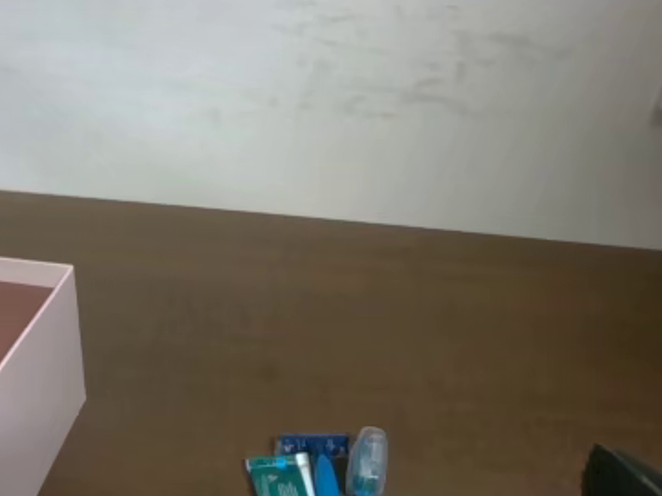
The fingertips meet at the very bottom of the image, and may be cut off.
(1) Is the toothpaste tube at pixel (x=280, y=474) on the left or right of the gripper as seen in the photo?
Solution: Right
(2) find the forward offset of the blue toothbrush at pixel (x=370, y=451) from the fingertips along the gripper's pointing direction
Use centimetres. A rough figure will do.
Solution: 17 cm
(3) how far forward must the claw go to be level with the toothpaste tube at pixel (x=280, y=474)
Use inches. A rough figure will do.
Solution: 6 in
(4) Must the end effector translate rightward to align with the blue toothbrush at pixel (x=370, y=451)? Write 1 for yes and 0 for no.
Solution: 1
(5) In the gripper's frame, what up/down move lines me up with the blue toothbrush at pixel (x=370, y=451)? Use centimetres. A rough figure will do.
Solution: Down: 14 cm
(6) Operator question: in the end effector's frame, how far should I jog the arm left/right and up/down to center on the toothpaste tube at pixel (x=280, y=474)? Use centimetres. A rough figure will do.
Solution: Right: 2 cm, down: 15 cm
